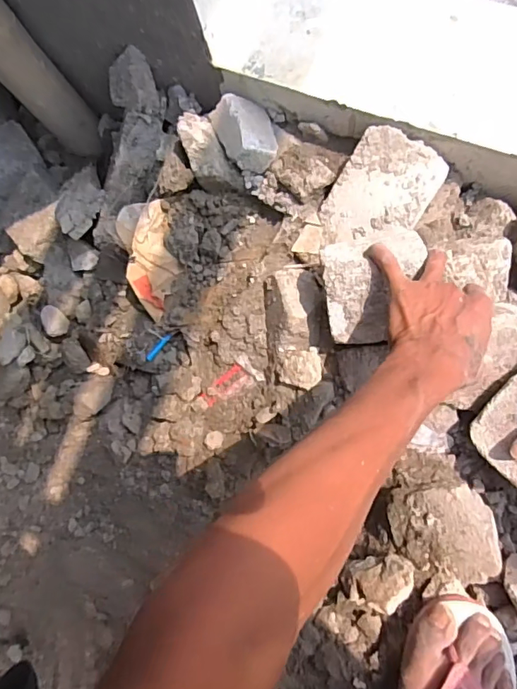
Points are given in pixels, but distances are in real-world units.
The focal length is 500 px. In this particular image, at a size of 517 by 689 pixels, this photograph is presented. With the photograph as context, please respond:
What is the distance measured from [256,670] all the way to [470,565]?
0.350m

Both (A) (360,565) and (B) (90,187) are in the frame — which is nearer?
(A) (360,565)

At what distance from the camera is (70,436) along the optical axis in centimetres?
72.9

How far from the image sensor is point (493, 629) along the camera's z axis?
45.3 centimetres

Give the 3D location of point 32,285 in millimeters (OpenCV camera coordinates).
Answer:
(-368, -96, 810)

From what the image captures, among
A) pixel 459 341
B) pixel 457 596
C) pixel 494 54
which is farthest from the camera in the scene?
pixel 494 54

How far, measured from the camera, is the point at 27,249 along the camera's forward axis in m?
0.759

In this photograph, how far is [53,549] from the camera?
2.247 feet

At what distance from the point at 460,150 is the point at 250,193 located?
0.809 feet

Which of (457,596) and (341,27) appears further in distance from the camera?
(341,27)

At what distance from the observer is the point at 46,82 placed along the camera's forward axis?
692 mm

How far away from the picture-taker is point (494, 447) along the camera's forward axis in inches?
19.27

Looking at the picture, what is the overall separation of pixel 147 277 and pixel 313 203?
223 mm

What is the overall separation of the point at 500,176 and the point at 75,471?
0.671 metres

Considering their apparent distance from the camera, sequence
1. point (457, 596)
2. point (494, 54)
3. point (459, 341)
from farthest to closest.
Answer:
point (494, 54) → point (457, 596) → point (459, 341)

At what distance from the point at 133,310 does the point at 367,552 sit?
41.9 centimetres

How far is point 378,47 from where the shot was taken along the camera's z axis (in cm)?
55.6

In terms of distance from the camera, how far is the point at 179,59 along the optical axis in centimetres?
60.6

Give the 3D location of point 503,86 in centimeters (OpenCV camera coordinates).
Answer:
(25.8, -27.1, 52.3)

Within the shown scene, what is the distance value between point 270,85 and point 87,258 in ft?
1.147

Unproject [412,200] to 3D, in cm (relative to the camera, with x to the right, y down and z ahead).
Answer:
(16.8, -15.7, 54.3)

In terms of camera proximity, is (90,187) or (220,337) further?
(90,187)

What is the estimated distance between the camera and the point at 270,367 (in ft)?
1.909
